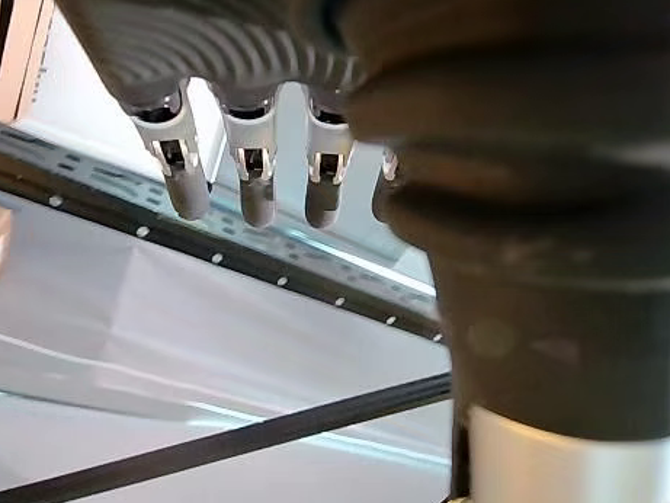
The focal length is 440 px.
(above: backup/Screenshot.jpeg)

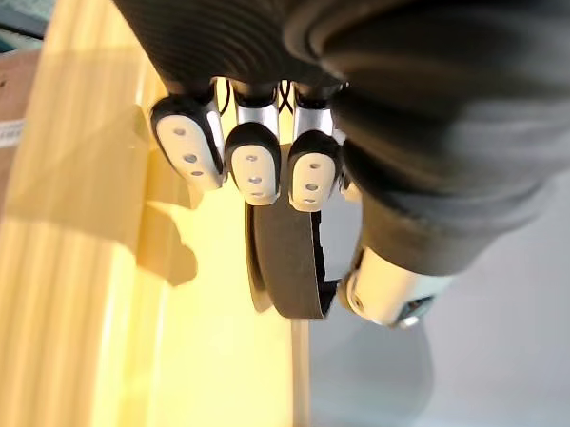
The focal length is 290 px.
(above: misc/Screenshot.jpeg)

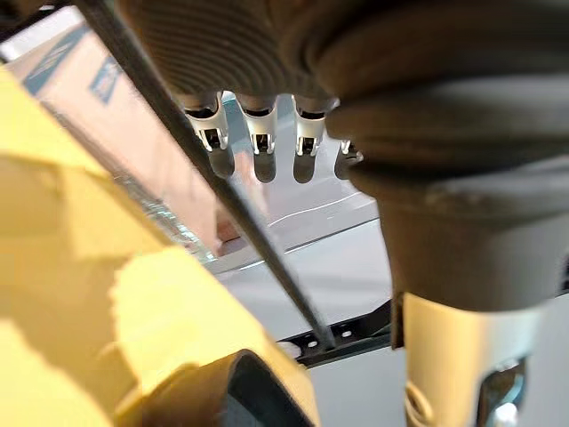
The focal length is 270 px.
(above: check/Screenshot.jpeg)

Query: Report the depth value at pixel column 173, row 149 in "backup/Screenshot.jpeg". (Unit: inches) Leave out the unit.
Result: 6
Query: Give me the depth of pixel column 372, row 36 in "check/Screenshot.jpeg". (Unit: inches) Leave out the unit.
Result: 2
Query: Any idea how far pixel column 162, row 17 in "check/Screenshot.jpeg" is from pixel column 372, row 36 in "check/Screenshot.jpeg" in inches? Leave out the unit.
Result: 2
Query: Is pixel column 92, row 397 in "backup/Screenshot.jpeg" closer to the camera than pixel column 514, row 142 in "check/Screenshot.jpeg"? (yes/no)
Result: No.
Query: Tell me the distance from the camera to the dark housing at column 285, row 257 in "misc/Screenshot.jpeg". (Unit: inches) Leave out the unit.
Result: 8
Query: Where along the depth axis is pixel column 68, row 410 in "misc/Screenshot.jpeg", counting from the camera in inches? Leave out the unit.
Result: 3
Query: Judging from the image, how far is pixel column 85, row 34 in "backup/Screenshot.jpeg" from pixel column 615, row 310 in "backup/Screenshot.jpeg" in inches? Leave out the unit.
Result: 4
